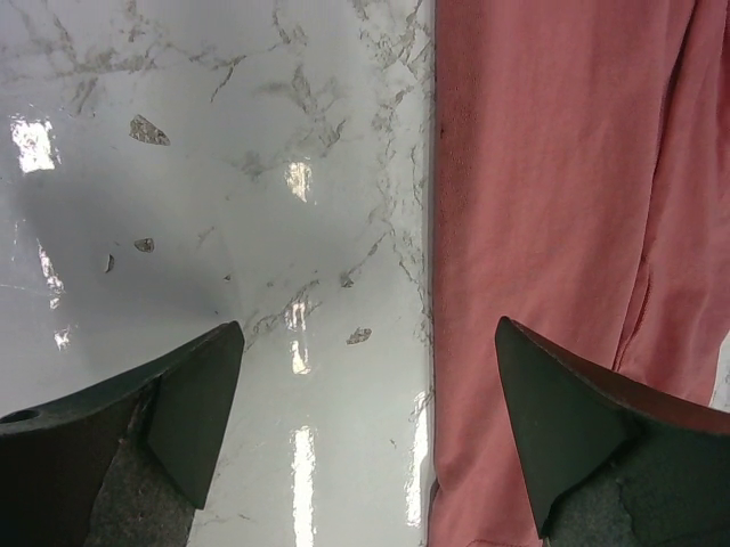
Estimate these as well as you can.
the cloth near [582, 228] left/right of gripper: Right.
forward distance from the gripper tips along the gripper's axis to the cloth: 0.077 m.
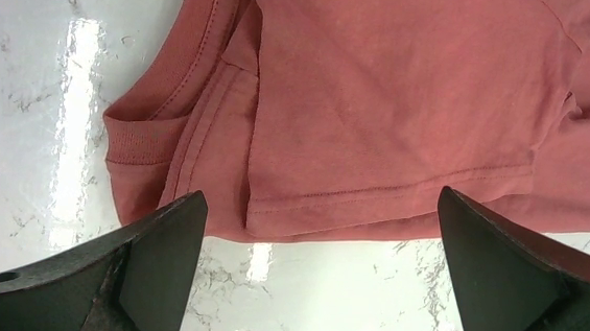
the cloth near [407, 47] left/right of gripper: Right.
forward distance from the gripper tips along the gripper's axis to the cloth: 0.109 m.
